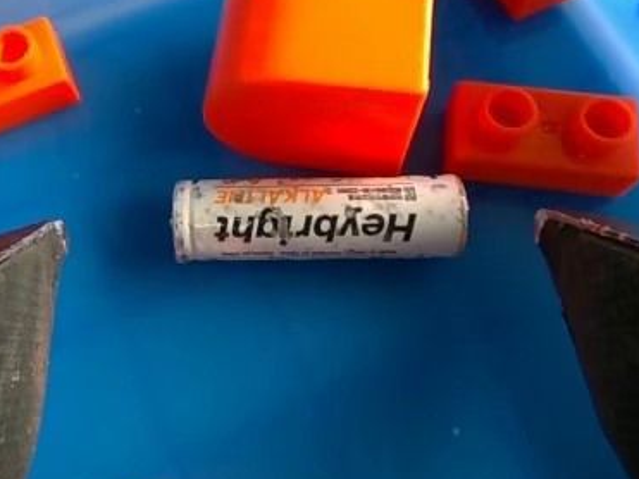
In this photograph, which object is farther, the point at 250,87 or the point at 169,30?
the point at 169,30

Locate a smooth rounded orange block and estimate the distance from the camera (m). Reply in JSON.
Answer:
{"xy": [326, 42], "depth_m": 0.097}

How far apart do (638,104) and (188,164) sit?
78 mm

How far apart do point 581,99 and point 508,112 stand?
1.2 cm

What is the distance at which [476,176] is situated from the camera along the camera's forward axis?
123 mm

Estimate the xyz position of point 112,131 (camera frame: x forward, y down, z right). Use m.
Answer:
(0.126, -0.021, -0.039)

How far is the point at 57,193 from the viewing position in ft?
0.399

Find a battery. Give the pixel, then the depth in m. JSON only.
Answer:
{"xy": [321, 219], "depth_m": 0.111}

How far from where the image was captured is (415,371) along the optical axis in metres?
0.115

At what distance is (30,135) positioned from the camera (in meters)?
0.125

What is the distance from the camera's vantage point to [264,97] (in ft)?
0.328

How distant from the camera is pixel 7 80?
4.64 inches

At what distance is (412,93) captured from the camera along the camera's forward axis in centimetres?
9.7

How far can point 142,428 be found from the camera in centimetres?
10.8

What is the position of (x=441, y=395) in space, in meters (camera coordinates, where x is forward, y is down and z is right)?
(0.114, 0.025, 0.019)

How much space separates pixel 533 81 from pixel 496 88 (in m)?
0.018

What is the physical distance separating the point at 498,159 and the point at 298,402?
0.171 feet
